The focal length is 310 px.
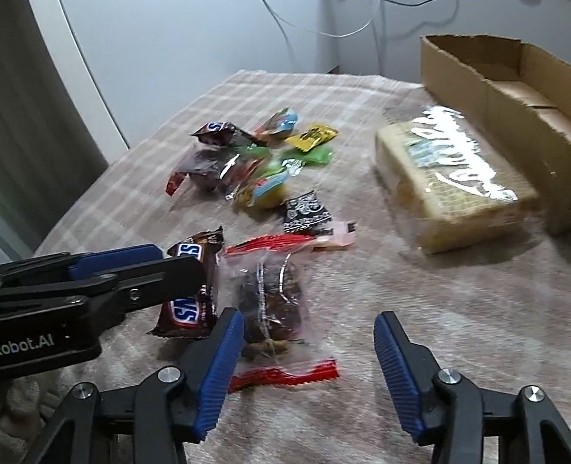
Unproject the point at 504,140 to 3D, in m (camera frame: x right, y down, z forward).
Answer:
(0.162, -0.070, 0.177)

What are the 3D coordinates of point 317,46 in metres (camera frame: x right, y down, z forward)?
(0.074, -0.468, 0.664)

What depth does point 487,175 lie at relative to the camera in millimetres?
151

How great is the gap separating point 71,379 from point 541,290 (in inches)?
11.78

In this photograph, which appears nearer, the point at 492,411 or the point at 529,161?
the point at 492,411

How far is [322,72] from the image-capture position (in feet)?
2.356

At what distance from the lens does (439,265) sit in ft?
0.505

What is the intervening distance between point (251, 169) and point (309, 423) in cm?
17.8

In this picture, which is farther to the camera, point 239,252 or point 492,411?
point 239,252

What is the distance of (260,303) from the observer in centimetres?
13.3

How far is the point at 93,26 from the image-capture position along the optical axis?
265 mm

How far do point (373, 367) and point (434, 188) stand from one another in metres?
0.102

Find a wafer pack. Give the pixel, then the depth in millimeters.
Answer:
[447, 184], 155 millimeters

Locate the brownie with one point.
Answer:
[271,308]

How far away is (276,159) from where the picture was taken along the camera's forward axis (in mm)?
251

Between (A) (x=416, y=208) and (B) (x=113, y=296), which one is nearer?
(B) (x=113, y=296)

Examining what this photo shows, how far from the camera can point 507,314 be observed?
0.400 ft

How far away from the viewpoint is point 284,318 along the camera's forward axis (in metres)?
0.134

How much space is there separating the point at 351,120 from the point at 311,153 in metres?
0.069
